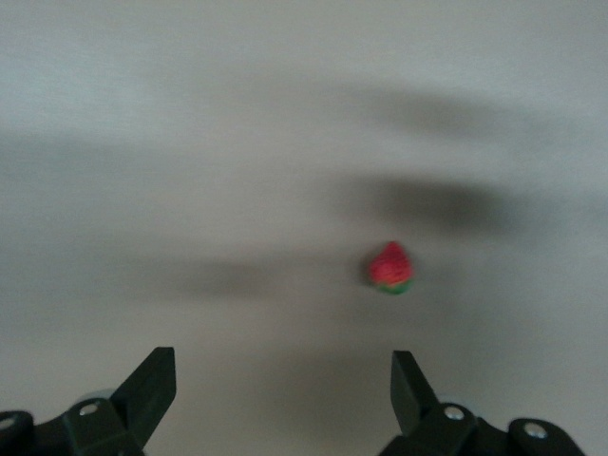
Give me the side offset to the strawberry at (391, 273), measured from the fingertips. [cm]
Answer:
7.2cm right, more or less.
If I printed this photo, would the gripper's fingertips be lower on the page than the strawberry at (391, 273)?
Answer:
Yes.
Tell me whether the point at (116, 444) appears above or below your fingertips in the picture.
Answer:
The point at (116, 444) appears below the fingertips in the picture.
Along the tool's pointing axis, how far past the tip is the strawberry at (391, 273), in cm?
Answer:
10.9cm in the pointing direction.
